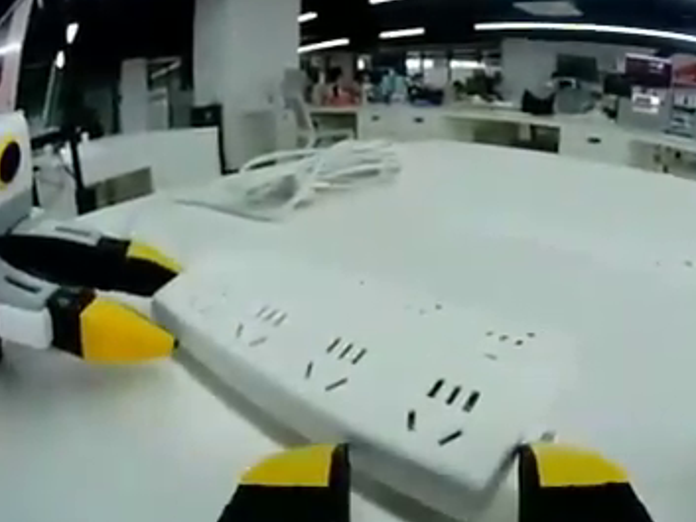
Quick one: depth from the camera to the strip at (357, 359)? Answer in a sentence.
The photo places the strip at (357, 359) at a depth of 0.16 metres.

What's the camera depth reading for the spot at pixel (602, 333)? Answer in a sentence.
The spot at pixel (602, 333) lies at roughly 0.19 metres from the camera.

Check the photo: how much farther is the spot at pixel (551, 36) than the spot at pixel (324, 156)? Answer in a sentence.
Seen from the camera, the spot at pixel (551, 36) lies further off than the spot at pixel (324, 156) by about 3.30 metres.

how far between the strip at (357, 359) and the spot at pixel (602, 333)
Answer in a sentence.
A string stretched from the strip at (357, 359) to the spot at pixel (602, 333) would measure 0.14 metres.

